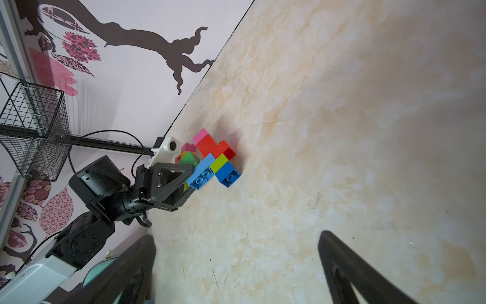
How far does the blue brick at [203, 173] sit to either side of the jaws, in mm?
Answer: Left: 62 millimetres.
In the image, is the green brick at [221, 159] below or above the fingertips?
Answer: Above.
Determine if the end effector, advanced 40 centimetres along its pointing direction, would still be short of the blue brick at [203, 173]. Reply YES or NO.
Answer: NO.
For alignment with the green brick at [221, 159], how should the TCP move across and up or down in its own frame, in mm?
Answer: Left: 28 millimetres, then down: 63 millimetres.
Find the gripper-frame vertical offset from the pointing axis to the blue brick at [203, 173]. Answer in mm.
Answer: Down: 89 millimetres.
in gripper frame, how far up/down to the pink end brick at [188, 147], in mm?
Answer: Down: 124 millimetres.
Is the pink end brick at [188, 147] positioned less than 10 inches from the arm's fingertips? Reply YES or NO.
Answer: NO.
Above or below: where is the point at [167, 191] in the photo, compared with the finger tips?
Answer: Above.
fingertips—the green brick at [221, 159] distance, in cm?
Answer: 20.2 centimetres.
